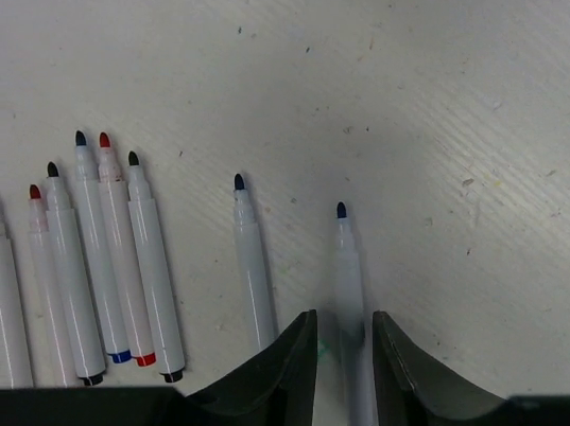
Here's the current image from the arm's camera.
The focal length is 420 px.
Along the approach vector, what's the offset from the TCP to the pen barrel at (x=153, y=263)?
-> 0.014 m
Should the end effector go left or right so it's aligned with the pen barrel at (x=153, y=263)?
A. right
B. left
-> B. left
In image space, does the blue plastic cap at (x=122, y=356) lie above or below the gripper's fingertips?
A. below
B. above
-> A. below
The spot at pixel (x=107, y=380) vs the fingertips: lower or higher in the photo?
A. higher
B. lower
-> B. lower
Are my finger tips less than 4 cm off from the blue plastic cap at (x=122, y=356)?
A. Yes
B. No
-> B. No
